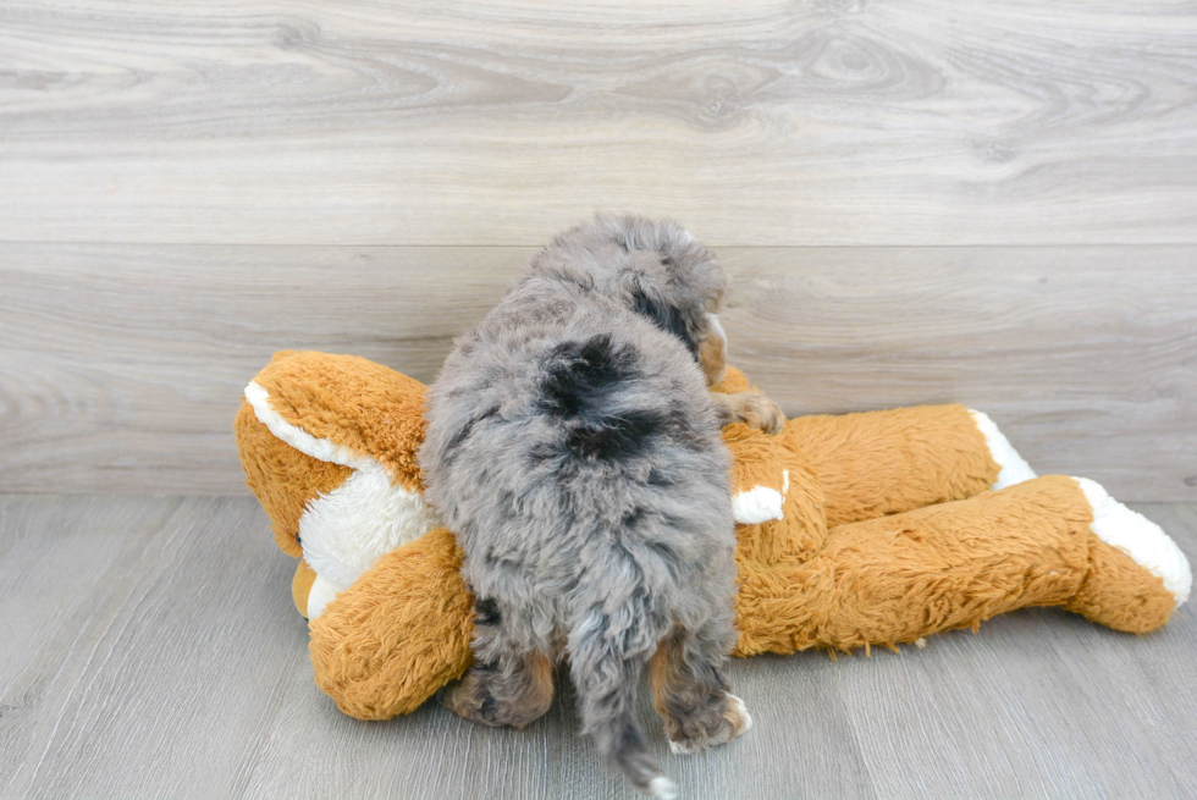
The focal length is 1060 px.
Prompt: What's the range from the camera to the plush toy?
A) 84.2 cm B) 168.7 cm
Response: A

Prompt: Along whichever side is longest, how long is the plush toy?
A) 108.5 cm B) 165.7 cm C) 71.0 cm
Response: C

